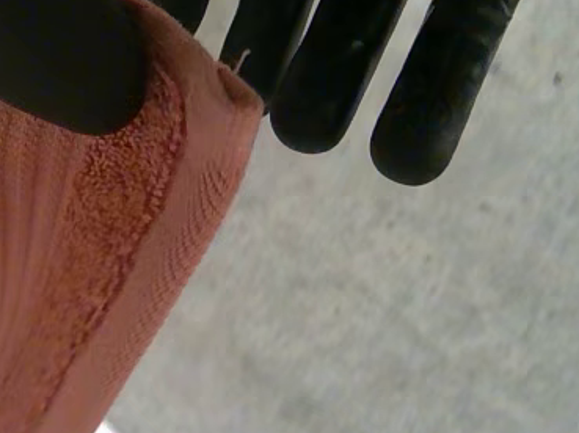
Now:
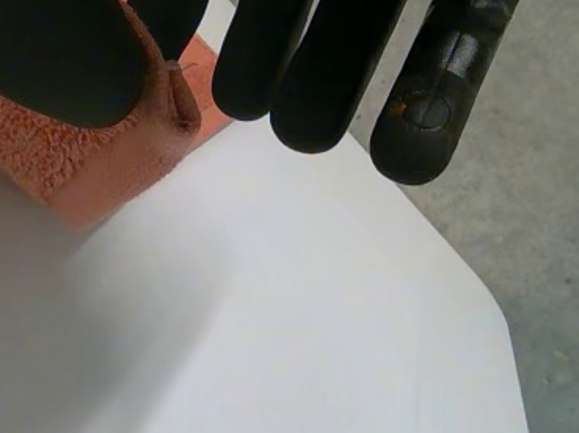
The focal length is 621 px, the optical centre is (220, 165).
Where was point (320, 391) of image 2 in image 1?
out of view
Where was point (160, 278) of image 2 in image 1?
out of view
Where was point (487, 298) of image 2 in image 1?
out of view
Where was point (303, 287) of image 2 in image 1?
out of view
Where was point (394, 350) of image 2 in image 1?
out of view
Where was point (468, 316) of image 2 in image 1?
out of view
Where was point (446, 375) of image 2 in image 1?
out of view
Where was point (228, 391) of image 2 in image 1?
out of view
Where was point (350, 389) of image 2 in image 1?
out of view
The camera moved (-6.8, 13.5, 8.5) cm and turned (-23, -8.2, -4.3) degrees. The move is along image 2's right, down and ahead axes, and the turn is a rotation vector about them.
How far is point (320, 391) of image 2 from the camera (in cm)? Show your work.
In image 1: out of view, so can't triangulate
Depth ≈ 28.6 cm
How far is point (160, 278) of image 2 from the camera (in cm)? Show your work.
In image 1: out of view, so can't triangulate
Depth ≈ 25.8 cm
